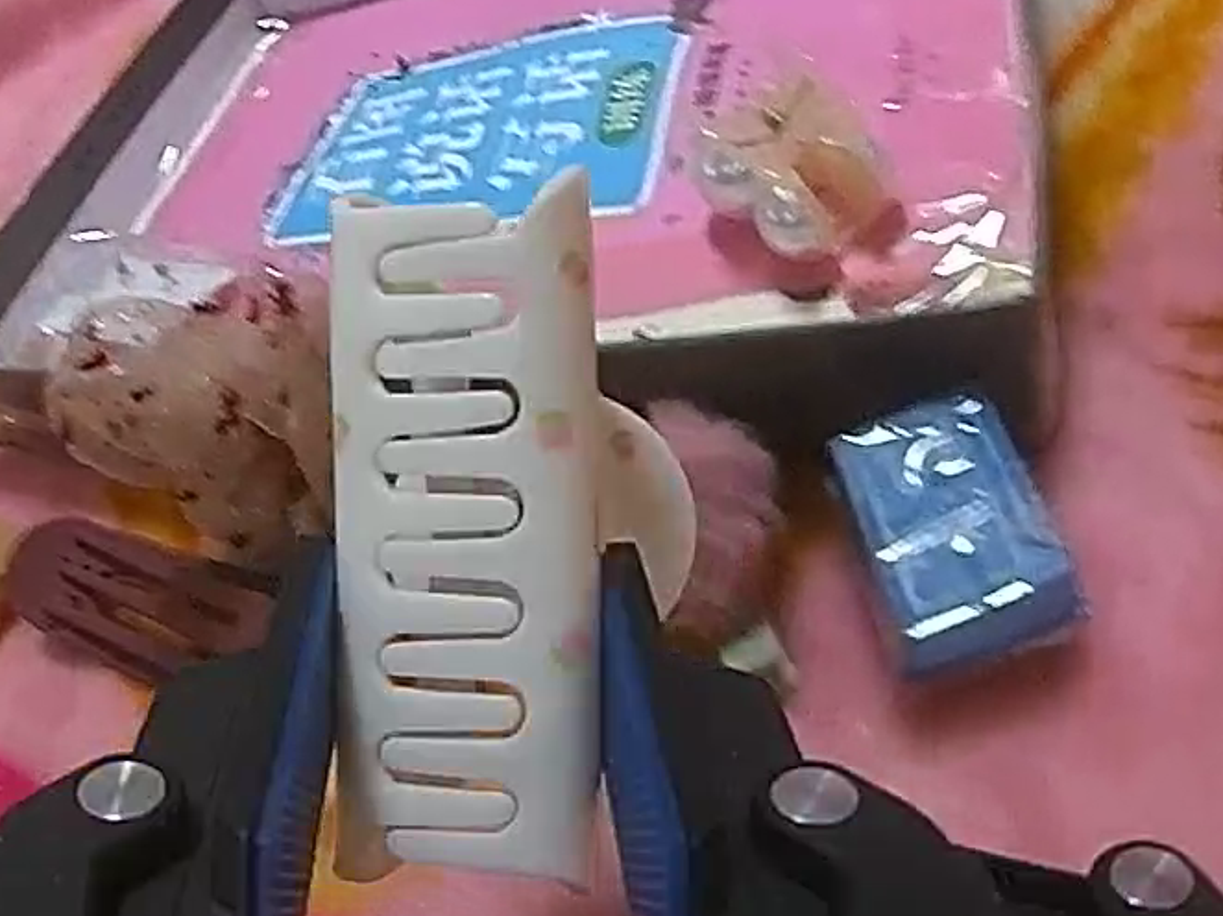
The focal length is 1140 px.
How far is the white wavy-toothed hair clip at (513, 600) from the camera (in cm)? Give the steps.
Real span ≈ 6.4 cm
Edges: (511, 222), (515, 871)
Apparent span = sqrt((515 - 511)^2 + (871 - 222)^2) = 649 px
Depth = focal length * real span / apparent span = 1140 * 6.4 / 649 = 11.2 cm
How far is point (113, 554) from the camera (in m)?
0.261
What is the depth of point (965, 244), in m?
0.225
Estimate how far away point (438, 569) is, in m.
0.108
